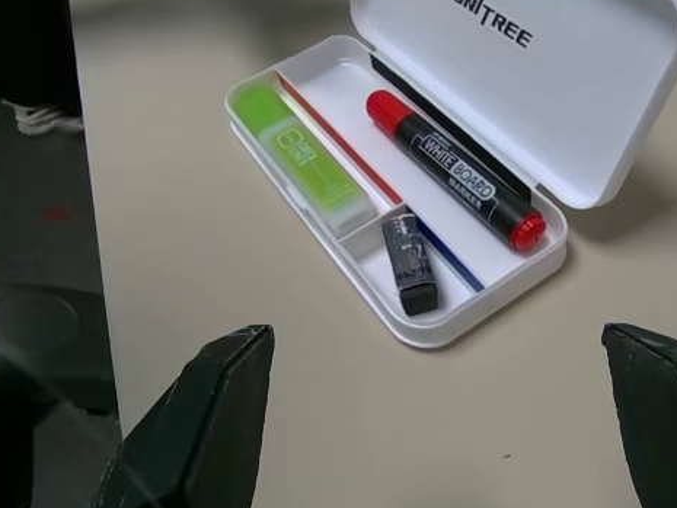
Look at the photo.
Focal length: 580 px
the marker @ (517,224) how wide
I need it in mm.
18 mm
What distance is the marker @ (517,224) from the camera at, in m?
0.239 m
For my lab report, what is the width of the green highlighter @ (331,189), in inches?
0.9 in
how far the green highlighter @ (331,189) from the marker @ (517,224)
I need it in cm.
8.9 cm
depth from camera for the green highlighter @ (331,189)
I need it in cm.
27.0 cm
